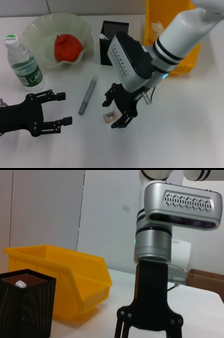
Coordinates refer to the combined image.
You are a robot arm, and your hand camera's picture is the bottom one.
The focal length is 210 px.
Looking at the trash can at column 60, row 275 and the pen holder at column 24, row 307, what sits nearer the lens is the pen holder.
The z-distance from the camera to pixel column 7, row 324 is 33 cm.
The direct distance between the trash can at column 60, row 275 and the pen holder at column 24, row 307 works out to 12 cm.
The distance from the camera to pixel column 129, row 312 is 24 cm.
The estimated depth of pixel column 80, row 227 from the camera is 97 cm.
